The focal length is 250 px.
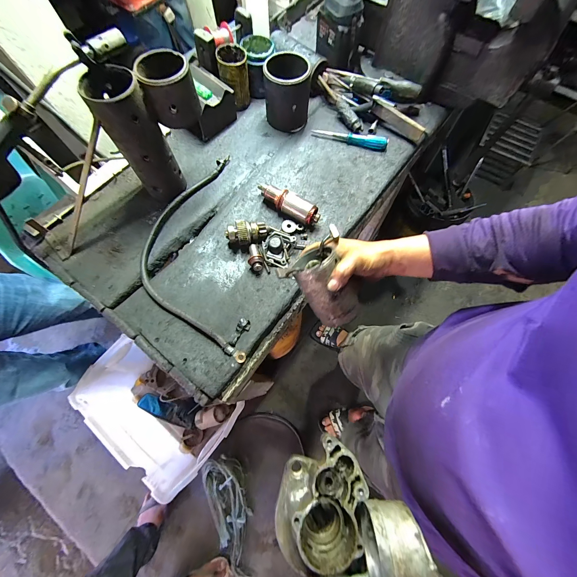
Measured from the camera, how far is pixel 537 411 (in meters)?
0.20

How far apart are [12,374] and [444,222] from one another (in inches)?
65.56

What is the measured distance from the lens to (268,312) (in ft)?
1.75

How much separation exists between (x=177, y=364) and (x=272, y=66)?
2.277ft

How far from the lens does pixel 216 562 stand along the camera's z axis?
3.271ft

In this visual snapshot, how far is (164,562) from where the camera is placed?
972mm

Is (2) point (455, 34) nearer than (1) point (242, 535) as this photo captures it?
Yes

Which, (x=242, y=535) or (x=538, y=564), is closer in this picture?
(x=538, y=564)

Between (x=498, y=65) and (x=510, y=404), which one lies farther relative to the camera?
(x=498, y=65)

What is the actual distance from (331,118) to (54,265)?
2.504 ft

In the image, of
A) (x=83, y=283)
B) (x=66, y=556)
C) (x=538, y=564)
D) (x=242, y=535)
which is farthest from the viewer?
(x=66, y=556)

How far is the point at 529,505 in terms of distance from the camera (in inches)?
7.42

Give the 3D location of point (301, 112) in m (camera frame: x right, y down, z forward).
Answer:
(0.034, -0.452, 0.652)

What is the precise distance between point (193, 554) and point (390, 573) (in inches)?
47.03

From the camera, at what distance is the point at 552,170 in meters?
1.68

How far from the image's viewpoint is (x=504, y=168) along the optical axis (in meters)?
1.57

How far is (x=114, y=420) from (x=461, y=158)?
2231 mm

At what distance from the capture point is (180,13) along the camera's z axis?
4.296 ft

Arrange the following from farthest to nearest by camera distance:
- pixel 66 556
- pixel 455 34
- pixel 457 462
pixel 66 556 > pixel 455 34 > pixel 457 462

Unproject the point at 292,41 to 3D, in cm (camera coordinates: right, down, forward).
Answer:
(1.0, -67.7, 69.5)

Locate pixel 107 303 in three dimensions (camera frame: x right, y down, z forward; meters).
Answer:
(-0.370, 0.030, 0.518)

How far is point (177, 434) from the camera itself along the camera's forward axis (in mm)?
1148

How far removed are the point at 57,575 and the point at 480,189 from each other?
123.00 inches
